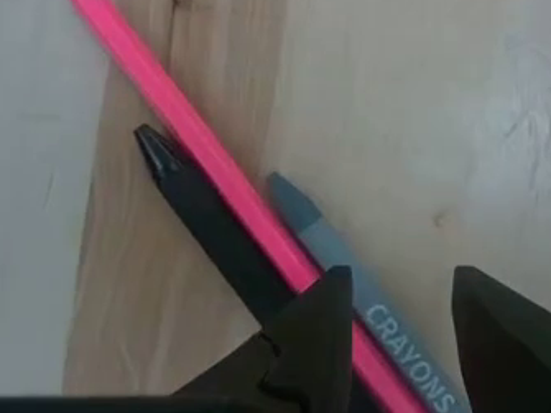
[request] In the eye-in-hand camera, how far vertically is the black pen located at (x=196, y=209) from the gripper's approach line? Answer in centimeters. A rough figure will do.
[reply] Up: 1 centimetre.
[request] Does the end effector need a leftward or rightward shift to align with the black pen located at (x=196, y=209)?
A) right B) left
[reply] B
[request] Give the along-axis distance from the fingertip plane to the black pen located at (x=196, y=209). Answer in centimeters. A rough figure will do.
[reply] 2 centimetres.
